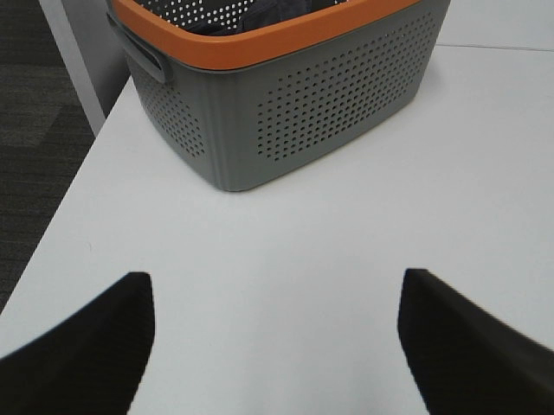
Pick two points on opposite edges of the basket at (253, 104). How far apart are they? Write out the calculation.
Physical size: about 34.9 cm
Opposite edges: (139, 95), (414, 95)
Apparent size = 414 - 139 = 275 px
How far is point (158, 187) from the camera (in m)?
0.484
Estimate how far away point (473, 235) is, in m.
0.441
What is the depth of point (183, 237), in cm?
43.7
